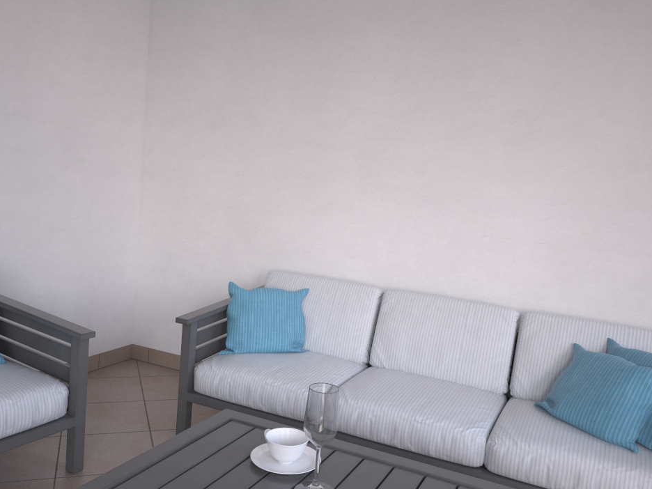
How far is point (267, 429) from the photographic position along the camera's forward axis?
1.82 meters

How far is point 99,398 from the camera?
334cm

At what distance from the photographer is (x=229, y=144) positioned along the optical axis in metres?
3.64

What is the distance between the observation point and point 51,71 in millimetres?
3222

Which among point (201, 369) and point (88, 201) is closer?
point (201, 369)

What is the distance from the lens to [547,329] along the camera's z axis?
275 centimetres

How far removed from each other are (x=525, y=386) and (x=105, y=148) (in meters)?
2.64

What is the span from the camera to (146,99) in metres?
3.88

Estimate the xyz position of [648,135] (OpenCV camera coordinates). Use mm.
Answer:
(1423, -480, 2731)

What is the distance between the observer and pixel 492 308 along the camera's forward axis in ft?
9.43

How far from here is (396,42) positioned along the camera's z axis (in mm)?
3182

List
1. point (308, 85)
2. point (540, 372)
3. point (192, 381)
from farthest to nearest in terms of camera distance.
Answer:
1. point (308, 85)
2. point (192, 381)
3. point (540, 372)

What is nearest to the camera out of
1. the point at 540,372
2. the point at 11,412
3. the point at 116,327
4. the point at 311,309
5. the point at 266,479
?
the point at 266,479

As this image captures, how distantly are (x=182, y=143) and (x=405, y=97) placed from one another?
4.69 ft

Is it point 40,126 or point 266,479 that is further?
point 40,126

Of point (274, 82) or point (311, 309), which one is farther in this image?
point (274, 82)

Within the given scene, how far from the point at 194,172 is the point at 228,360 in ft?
4.47

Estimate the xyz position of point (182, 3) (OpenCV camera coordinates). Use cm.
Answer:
(-87, -145, 372)

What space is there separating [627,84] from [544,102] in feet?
1.15

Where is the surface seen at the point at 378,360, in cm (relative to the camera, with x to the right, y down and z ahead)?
(25, 56, 300)

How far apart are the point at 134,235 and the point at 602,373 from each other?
111 inches

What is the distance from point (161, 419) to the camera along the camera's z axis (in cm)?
313

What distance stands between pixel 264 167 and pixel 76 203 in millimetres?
1079
